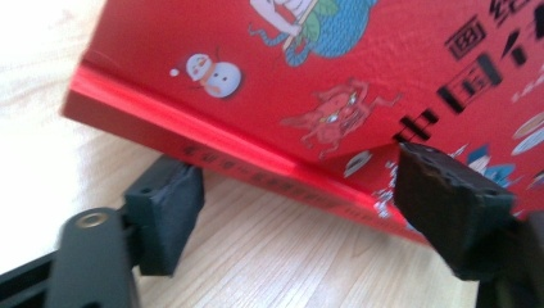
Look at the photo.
Query: the depth at pixel column 200, row 89? Answer in centimetres.
Result: 8.7 cm
Query: For this image, determine the depth of pixel column 270, row 76. Answer in centimetres.
Result: 9.0 cm
Query: What's the as-the-crow-flies distance from pixel column 280, row 203 to pixel column 18, row 54? Answer in centimetres.
Result: 15.9 cm
Query: I need to know: is pixel column 18, row 54 nearer the camera than pixel column 280, row 203 is?
Result: yes
Query: Which is the more distant of pixel column 213, row 159 and pixel column 288, row 202?
Result: pixel column 288, row 202
Query: How far from pixel column 288, row 202 is pixel column 200, row 89? Answer in centimetres.
Result: 11.8 cm
